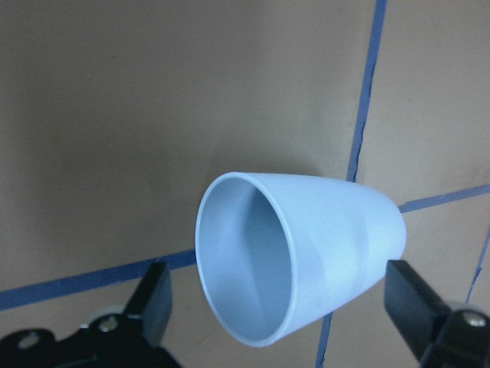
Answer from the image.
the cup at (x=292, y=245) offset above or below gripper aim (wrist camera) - Up: 1.9cm.
